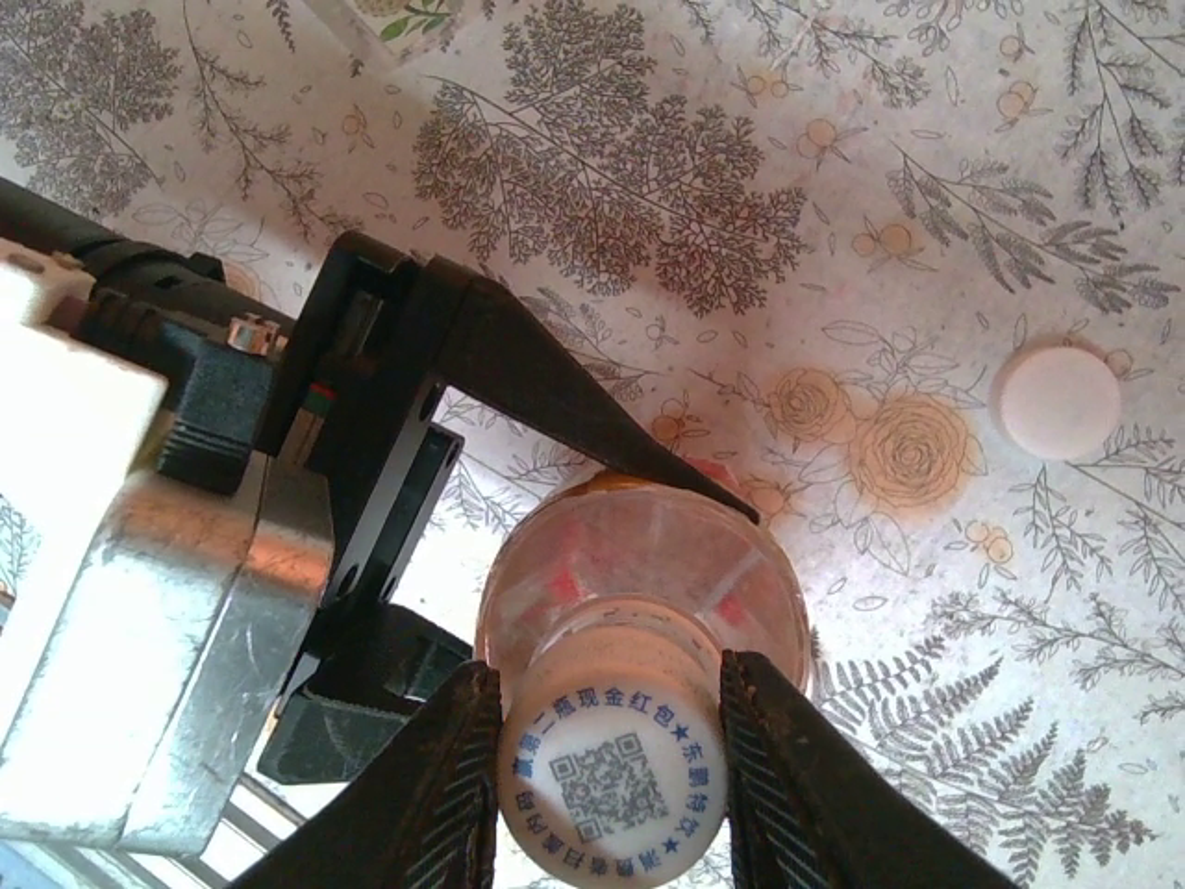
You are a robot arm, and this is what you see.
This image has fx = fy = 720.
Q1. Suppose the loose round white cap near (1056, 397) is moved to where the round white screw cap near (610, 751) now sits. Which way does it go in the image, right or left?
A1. Left.

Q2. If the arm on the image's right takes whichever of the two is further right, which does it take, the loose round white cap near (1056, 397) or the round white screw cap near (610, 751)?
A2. The loose round white cap.

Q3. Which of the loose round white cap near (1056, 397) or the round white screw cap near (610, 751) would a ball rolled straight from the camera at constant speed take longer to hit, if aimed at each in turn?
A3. The loose round white cap.

